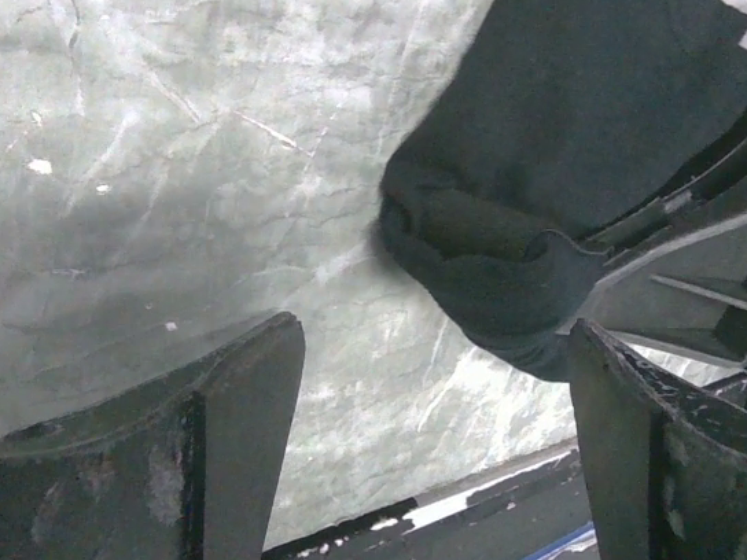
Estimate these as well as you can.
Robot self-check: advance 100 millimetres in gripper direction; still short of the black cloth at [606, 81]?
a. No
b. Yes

a. No

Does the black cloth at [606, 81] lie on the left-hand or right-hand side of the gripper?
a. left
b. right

b. right

